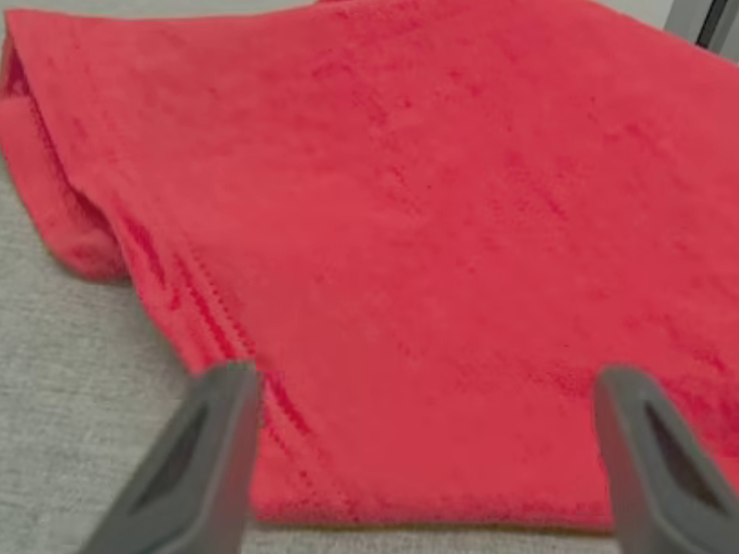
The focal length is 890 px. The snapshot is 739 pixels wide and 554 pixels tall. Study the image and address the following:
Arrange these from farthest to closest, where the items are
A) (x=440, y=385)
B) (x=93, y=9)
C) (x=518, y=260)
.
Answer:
1. (x=93, y=9)
2. (x=518, y=260)
3. (x=440, y=385)

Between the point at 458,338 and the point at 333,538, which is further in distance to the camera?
the point at 458,338

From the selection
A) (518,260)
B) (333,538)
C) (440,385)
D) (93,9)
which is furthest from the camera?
(93,9)

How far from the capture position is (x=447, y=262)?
217 millimetres

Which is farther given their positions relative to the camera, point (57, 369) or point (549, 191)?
point (549, 191)

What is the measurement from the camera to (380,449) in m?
0.180

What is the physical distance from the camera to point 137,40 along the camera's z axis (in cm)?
26.1

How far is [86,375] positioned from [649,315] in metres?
0.129

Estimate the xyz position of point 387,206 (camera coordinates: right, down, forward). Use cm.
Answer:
(0.5, -1.8, 22.8)

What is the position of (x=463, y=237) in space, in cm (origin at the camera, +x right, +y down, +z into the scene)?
(2.4, -1.0, 22.3)

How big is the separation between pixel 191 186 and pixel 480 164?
7.3cm

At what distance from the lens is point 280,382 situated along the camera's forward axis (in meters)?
0.188

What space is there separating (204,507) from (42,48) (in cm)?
21.2

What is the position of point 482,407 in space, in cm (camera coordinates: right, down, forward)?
(2.4, 2.8, 19.1)

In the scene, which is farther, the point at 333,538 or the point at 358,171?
the point at 358,171

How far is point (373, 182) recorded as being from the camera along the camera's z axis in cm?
23.2

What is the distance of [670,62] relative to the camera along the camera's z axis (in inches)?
9.84

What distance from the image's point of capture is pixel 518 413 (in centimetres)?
19.0

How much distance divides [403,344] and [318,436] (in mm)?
32

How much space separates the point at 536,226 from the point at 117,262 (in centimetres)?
10.3

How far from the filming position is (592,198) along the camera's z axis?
0.748 feet

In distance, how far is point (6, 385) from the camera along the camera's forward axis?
0.634 ft

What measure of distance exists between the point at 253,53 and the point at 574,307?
11.2 cm
